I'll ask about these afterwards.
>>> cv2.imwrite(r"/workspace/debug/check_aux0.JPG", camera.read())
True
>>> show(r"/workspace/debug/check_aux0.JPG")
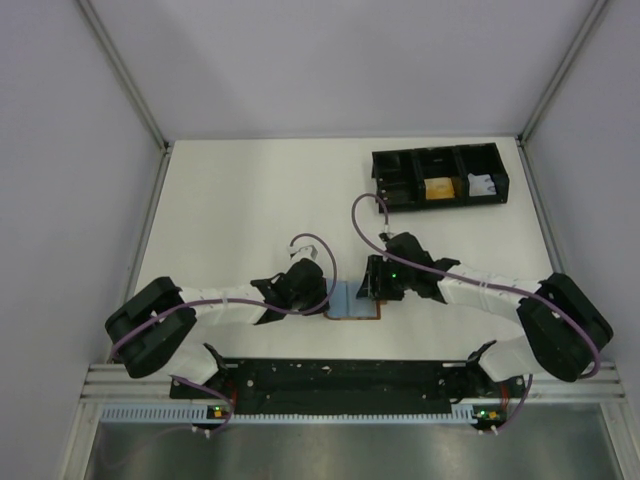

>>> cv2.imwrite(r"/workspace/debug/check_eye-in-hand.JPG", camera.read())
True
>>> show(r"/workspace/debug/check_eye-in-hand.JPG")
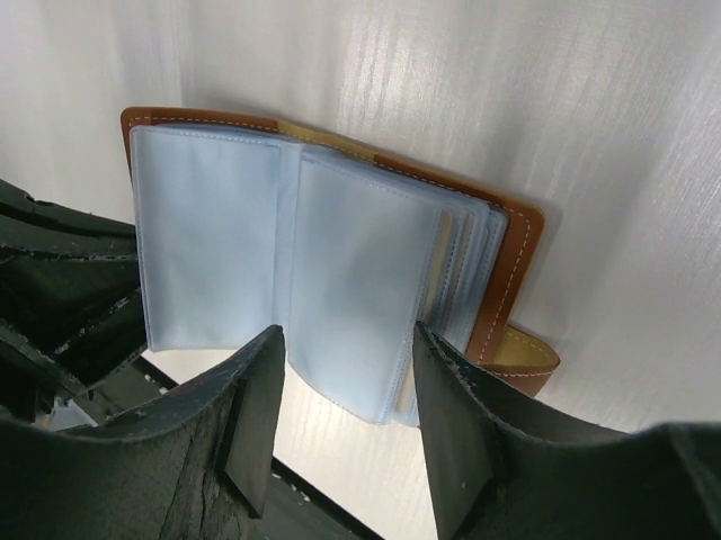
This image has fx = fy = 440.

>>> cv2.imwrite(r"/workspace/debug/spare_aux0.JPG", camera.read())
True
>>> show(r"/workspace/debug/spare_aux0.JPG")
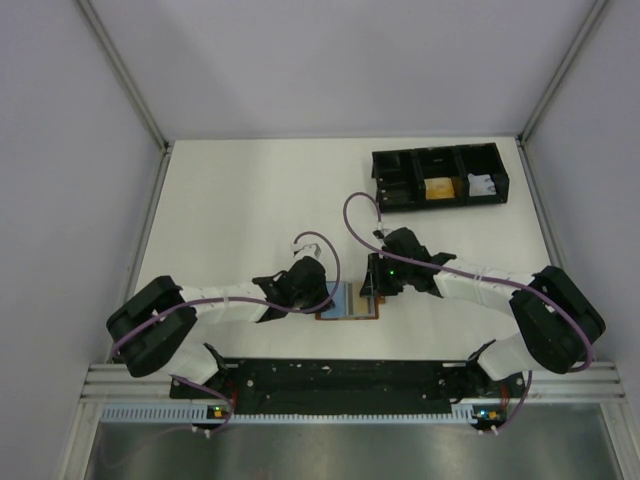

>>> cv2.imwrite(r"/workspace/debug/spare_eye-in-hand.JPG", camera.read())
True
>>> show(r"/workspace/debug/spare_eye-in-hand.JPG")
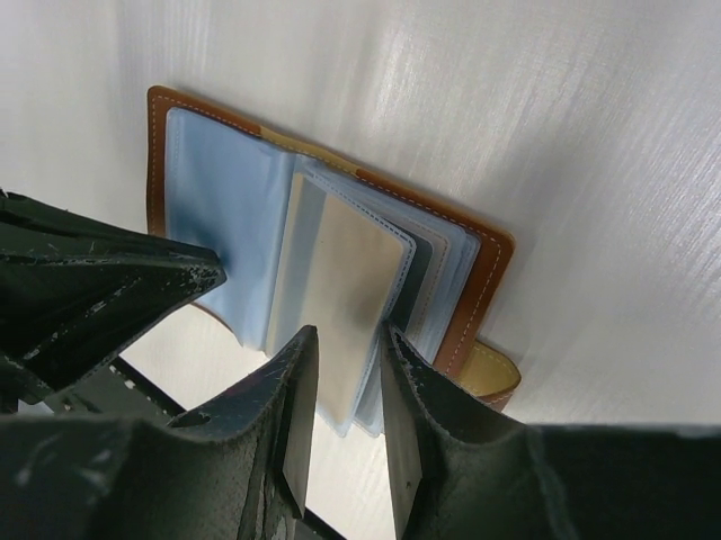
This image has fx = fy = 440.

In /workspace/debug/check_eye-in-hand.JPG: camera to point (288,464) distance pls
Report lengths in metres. Approximately 0.261 m.
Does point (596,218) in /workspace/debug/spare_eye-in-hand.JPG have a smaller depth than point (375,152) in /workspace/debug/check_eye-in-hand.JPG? Yes.
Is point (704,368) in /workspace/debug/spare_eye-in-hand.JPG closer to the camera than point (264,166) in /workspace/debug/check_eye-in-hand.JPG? Yes.
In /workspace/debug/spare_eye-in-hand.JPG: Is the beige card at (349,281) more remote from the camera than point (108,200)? No.
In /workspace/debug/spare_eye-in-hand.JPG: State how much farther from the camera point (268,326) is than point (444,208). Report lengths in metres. Approximately 0.058 m.
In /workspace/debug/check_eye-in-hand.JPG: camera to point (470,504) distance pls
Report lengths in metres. Approximately 0.077 m.
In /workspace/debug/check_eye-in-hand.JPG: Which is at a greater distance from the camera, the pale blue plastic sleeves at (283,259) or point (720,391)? The pale blue plastic sleeves at (283,259).
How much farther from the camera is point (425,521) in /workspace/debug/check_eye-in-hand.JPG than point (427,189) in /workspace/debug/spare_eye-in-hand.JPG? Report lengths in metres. 0.065 m.
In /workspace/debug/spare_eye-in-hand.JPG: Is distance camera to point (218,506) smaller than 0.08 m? Yes.
